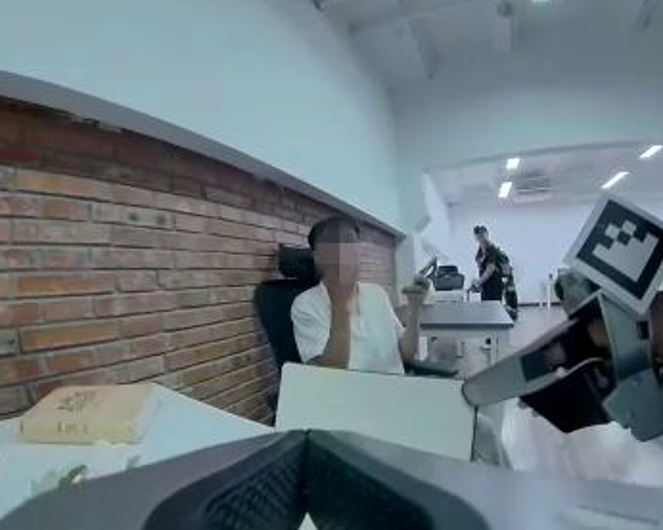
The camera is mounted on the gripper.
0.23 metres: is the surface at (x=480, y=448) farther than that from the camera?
yes
